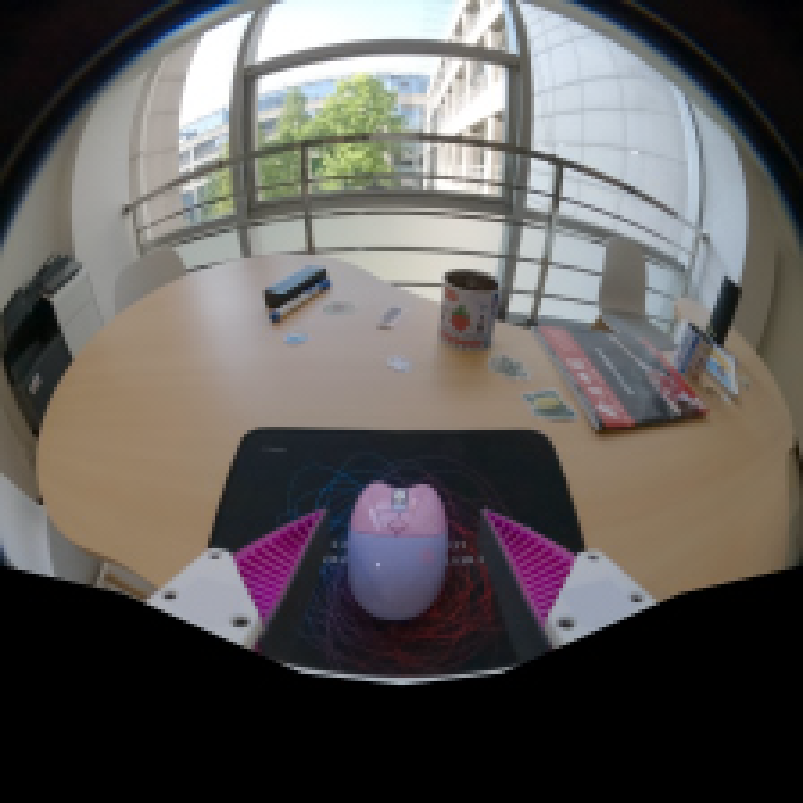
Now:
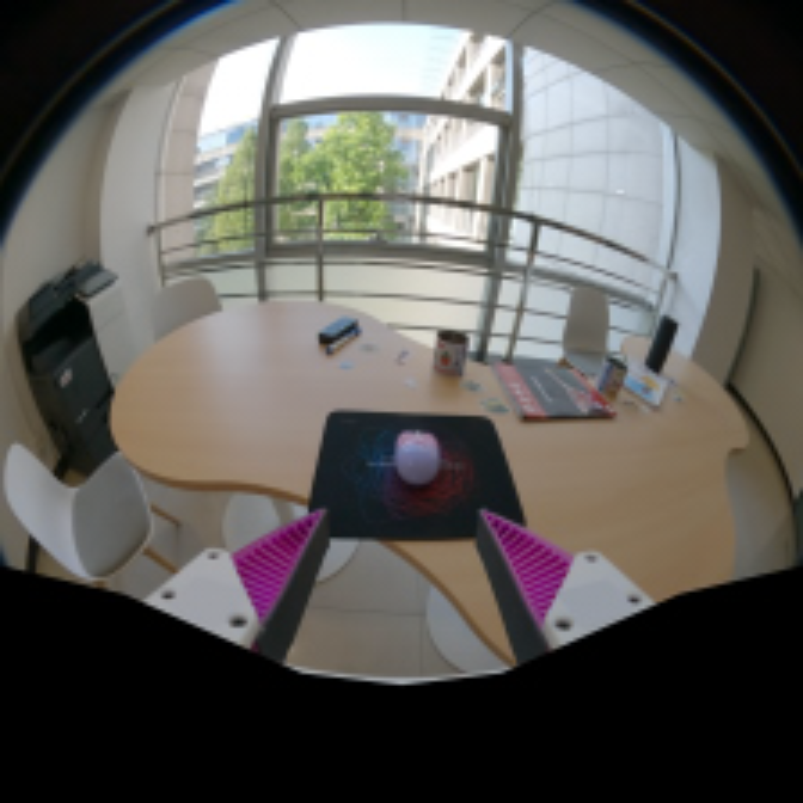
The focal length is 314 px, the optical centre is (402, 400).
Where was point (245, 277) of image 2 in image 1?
[226, 243]
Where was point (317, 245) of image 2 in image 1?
[302, 198]
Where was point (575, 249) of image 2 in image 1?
[603, 197]
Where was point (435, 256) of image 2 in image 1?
[443, 203]
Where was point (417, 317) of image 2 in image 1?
[426, 272]
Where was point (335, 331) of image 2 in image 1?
[290, 286]
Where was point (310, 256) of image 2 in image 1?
[296, 212]
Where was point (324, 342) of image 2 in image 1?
[272, 304]
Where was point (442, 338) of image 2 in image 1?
[455, 284]
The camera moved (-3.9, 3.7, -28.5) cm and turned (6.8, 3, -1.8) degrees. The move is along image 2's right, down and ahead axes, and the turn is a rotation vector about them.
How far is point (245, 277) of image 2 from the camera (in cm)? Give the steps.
Match in image 1: (226, 243)
Lens distortion: too large to triangulate
Depth by eye ≈ 183.8 cm
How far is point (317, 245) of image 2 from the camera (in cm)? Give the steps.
Match in image 1: (302, 198)
Lens distortion: too large to triangulate
Depth by eye ≈ 168.0 cm
